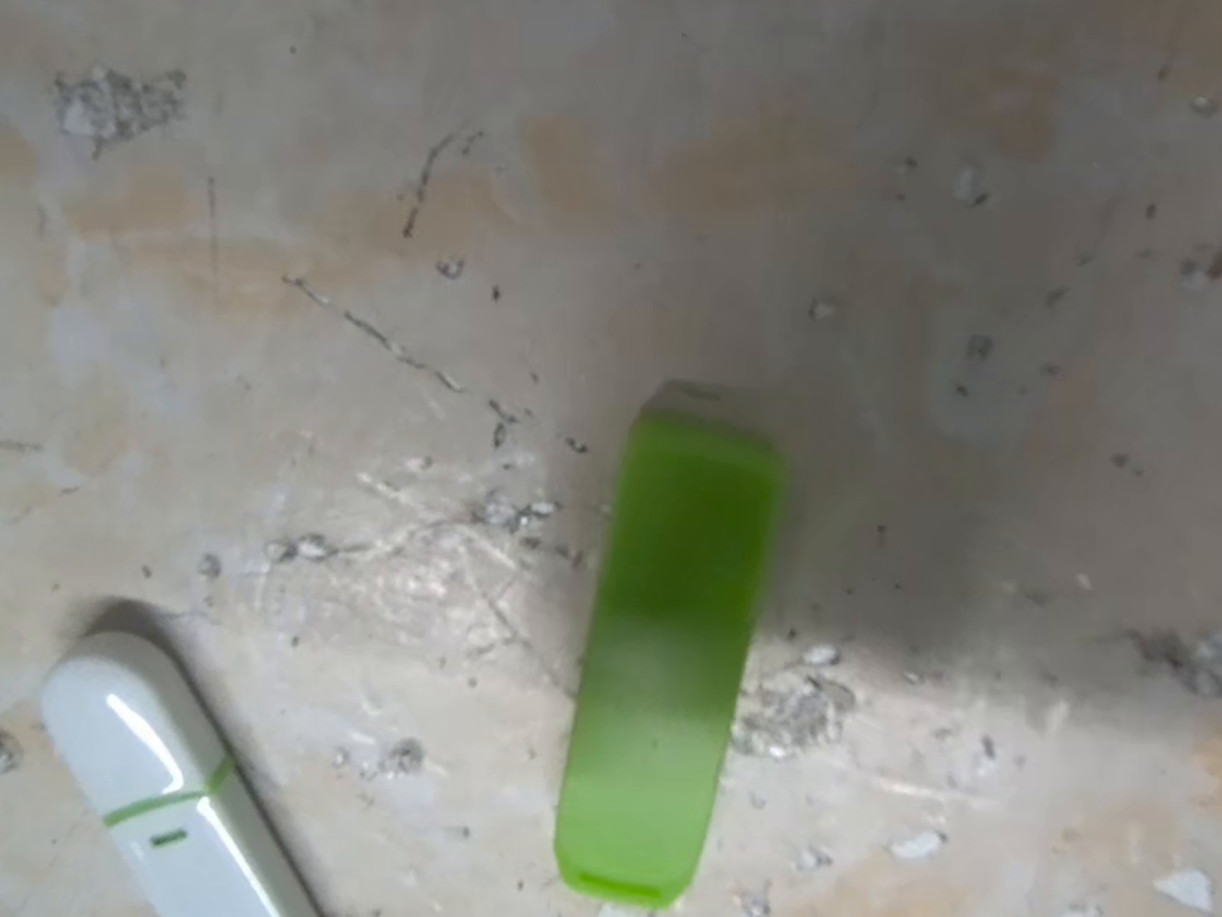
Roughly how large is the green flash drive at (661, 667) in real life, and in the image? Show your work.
Actual span ≈ 5.6 cm
Edge pixels: (611, 900), (716, 419)
Span in the image = √((716 − 611)² + (900 − 419)²) = 492 px
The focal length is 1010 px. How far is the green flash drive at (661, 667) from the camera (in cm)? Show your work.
Depth = focal length × actual span ÷ span in the image = 1010 × 5.6 ÷ 492 = 11.5 cm
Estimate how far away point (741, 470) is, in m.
0.107
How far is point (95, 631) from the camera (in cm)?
12.7
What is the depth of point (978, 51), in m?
0.098
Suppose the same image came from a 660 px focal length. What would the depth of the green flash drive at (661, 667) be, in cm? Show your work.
Depth = focal length × actual span ÷ span in the image = 660 × 5.6 ÷ 492 = 7.5 cm
